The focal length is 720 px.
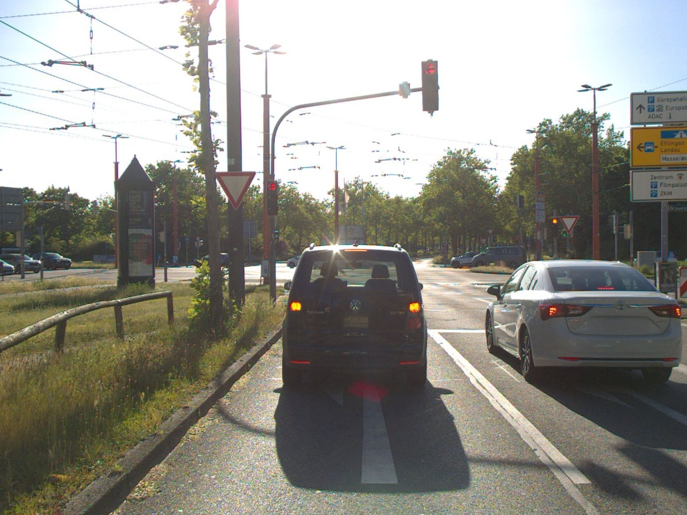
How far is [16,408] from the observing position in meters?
5.10

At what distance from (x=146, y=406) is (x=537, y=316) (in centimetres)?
470

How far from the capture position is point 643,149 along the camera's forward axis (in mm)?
22170

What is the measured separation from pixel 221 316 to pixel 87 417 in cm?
636

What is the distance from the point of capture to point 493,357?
10.9 meters

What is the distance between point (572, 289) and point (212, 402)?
4352 mm

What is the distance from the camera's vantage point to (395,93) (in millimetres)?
17337

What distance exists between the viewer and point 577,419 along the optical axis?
6.90m

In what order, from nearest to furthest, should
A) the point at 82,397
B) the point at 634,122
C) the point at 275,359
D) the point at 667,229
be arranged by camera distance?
the point at 82,397 → the point at 275,359 → the point at 634,122 → the point at 667,229

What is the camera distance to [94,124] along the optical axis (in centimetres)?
2164

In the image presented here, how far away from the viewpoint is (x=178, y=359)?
8808 millimetres

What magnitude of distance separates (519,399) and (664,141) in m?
17.2

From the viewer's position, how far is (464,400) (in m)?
7.66

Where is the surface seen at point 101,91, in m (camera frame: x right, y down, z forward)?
(-7.28, -4.76, 21.73)

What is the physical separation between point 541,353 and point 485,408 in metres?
1.73

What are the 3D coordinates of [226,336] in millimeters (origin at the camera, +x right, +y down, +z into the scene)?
(-1958, 1264, 12133)

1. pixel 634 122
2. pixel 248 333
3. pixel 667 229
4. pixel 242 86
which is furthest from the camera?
pixel 667 229

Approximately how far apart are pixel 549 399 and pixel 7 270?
60.5m

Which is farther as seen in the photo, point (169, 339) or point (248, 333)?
point (248, 333)

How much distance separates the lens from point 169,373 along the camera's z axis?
8113mm

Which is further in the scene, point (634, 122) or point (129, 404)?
point (634, 122)

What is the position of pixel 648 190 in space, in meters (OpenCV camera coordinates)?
(9.53, -1.98, 22.16)

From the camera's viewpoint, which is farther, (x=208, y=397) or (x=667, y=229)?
(x=667, y=229)
